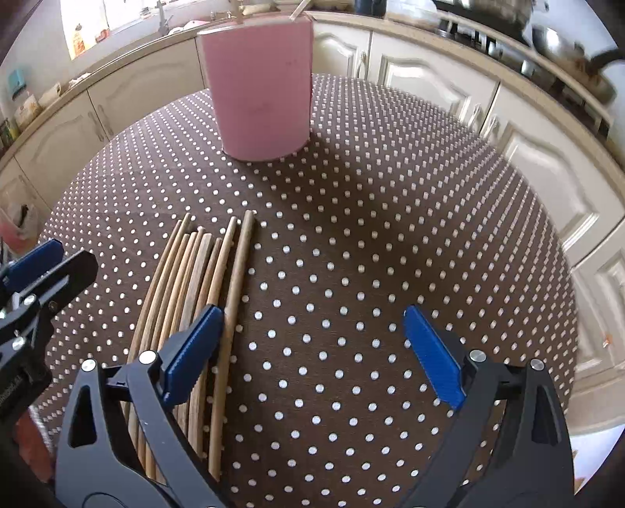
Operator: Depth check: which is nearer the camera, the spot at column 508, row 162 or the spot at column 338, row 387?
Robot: The spot at column 338, row 387.
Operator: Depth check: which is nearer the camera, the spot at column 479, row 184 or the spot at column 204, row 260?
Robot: The spot at column 204, row 260.
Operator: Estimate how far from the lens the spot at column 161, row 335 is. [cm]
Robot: 10 cm.
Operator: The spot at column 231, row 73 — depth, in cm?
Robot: 12 cm.
